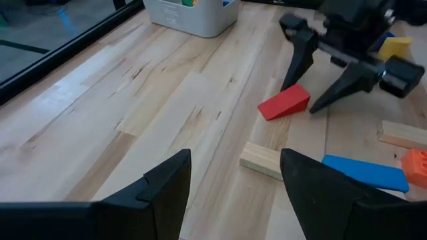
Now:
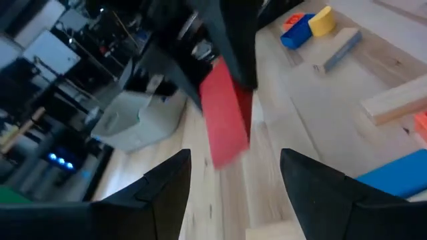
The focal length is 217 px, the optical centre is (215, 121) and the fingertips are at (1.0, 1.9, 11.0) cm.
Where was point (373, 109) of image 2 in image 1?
[387, 129]
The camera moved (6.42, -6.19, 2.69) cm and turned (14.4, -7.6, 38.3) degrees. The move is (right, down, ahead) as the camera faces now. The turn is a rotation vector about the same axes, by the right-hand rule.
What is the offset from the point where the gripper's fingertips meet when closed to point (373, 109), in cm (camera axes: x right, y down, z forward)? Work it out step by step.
Match in image 1: (387, 129)
Lens distortion: small
Without the rotation = (387, 129) rotated by (-14.4, 7.6, -38.3) degrees = (413, 54)
Disparity in y = 54 - 109 = -55 px
Pixels from centre = 54 - 121 = -67 px
Depth = (focal length * move down - pixels from centre * move ahead) / disparity = (217 * (-6.19) - (-67) * 2.69) / (-55) = (-1343.23 - (-180.23)) / (-55) = -1163 / (-55) = 21.1 cm
Right of the camera: about 15.6 cm
Down from the camera: about -1.3 cm
From the fingertips = (right, down, depth) - fingertips = (15.6, -1.3, 21.1) - (1.0, 1.9, 11.0) = (14.6, -3.2, 10.1) cm
Between the fingers? no
